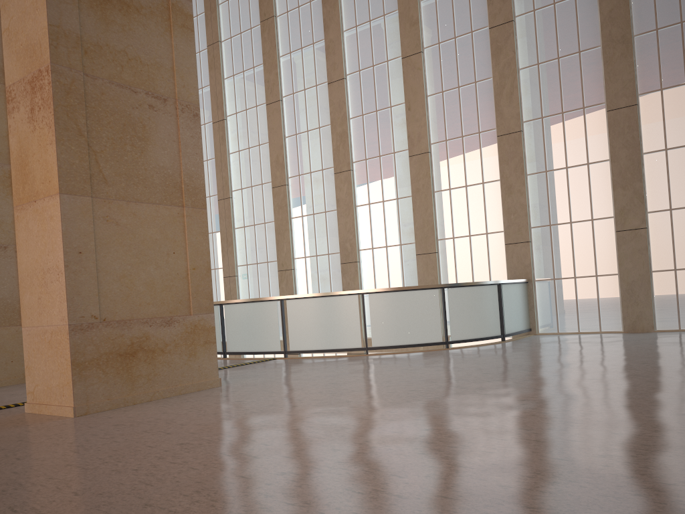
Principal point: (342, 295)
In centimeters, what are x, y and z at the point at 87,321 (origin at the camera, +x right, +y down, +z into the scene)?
(-412, 42, 956)

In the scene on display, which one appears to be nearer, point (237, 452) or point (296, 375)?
point (237, 452)

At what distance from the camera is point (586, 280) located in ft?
58.5

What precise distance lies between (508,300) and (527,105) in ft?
20.8

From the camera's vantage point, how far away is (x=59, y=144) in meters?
9.36

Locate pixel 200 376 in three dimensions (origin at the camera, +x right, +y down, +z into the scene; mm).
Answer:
(-2727, 1546, 11356)

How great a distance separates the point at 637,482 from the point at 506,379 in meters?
5.56

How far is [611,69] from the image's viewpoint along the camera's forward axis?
56.0ft

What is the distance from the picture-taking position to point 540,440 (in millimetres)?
5862

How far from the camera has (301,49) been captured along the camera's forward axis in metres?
23.9

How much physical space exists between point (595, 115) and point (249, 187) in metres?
14.2

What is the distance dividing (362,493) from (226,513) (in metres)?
1.05

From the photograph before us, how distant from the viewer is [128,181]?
10.4m

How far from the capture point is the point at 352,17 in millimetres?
22372

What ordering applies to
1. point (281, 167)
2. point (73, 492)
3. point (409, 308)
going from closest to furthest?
point (73, 492), point (409, 308), point (281, 167)

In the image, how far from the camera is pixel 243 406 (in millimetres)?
9146

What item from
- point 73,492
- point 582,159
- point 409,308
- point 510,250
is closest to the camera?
point 73,492

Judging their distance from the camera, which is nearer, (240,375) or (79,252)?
(79,252)

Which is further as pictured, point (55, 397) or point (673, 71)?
point (673, 71)

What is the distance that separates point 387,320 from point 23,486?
11256 millimetres

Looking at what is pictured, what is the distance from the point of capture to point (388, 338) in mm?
15925

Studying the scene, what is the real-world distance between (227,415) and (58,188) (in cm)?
450

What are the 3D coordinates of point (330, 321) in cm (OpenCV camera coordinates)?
(-34, 71, 1622)
